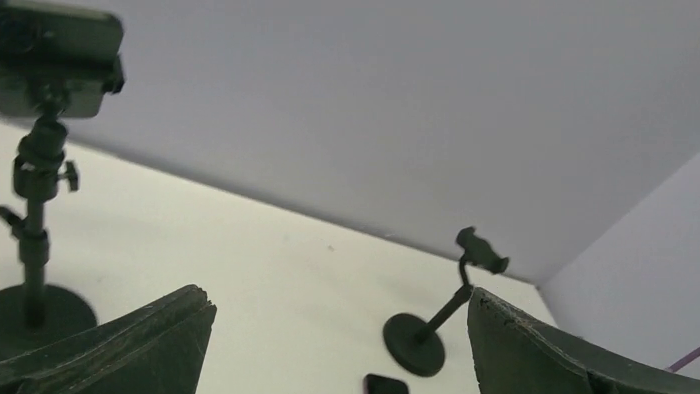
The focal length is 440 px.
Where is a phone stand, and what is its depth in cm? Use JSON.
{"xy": [411, 339], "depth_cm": 68.4}
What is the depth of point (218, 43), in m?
0.593
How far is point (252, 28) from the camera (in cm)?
58.5
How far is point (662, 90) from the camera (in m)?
0.740
